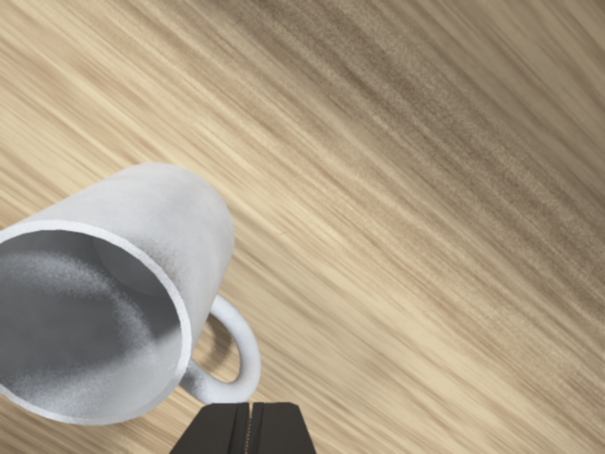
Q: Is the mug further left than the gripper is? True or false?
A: true
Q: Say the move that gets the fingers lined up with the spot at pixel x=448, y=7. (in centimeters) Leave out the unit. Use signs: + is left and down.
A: (-7.8, -9.5)
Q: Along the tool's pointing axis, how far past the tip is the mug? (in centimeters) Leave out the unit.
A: 11.8
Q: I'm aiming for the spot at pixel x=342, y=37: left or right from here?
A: right
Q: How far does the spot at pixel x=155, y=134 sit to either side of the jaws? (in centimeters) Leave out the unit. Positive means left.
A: 6.0
